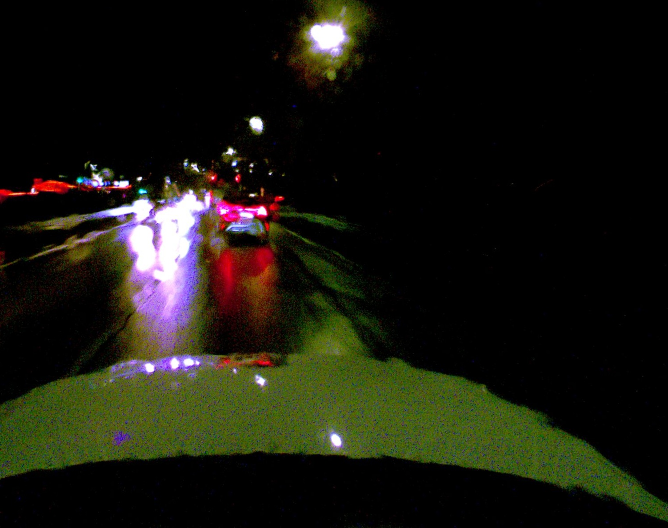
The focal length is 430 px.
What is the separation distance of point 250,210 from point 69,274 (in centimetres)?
627

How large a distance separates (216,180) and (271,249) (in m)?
20.9

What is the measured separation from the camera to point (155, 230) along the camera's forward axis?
20.1 m

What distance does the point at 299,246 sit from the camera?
12.2 metres

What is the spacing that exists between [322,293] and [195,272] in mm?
2614

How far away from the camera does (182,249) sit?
1120 centimetres

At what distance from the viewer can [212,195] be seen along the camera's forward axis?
106 feet

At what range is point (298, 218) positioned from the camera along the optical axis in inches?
999

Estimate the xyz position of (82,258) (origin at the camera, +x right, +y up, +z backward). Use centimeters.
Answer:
(-586, 2, -941)

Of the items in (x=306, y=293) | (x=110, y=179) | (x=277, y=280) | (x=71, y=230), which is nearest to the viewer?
(x=306, y=293)

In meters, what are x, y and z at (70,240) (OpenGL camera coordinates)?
(-8.32, 0.61, -12.58)

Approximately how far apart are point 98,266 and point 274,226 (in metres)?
5.82

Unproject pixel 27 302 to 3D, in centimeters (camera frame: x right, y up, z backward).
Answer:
(-423, -59, -551)

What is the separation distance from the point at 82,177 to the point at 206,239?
33.3 metres

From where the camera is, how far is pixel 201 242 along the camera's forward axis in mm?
12698

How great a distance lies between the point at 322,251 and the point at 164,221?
12.1m

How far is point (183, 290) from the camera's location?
675 centimetres

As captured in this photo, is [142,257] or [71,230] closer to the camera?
[142,257]

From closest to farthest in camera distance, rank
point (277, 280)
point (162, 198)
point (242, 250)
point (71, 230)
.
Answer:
point (277, 280), point (242, 250), point (71, 230), point (162, 198)

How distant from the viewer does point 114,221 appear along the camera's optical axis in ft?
68.1

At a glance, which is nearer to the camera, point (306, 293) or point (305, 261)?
point (306, 293)

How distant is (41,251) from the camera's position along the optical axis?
10.4 metres

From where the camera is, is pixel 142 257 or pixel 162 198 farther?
pixel 162 198
